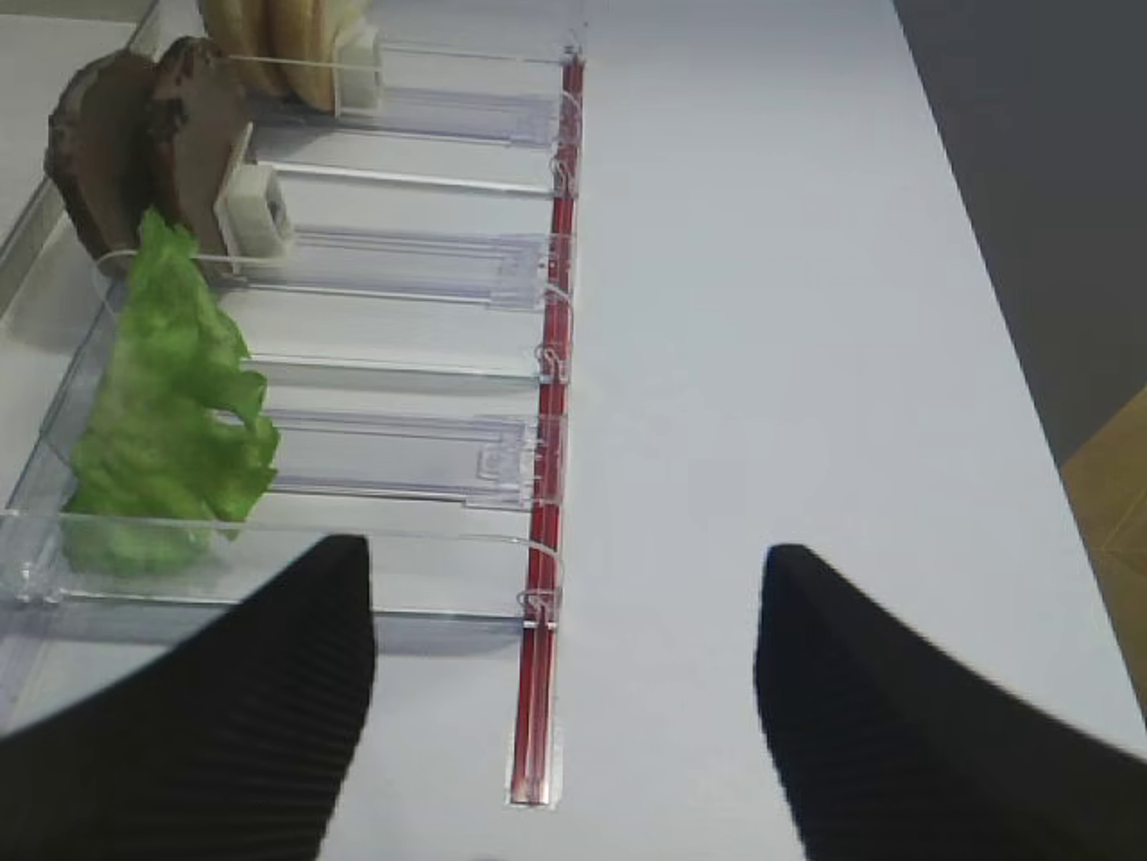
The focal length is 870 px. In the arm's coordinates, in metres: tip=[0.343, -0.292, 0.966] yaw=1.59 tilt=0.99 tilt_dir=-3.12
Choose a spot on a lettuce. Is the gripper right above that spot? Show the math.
Lettuce: at (176, 443)
Where the gripper would land: (567, 820)
Error right in the image ≈ -0.122 m
Error up in the image ≈ 0.096 m
Image right, in the arm's axes = (cos(yaw), sin(yaw)) = (cos(1.59), sin(1.59)) = (-0.019, 1.000)
Image up, in the arm's axes = (-sin(yaw), cos(yaw)) = (-1.000, -0.019)
Move = error right × image right + error up × image up = -0.122 × (-0.019, 1.000) + 0.096 × (-1.000, -0.019) = (-0.094, -0.124) m
Target = tip + move = (0.343, -0.292) + (-0.094, -0.124) = (0.249, -0.416) m
Distance to move = √((-0.094)² + (-0.124)²) = 0.156 m
Lined up (within 0.02 m)? 0.156 ≥ 0.02, so no
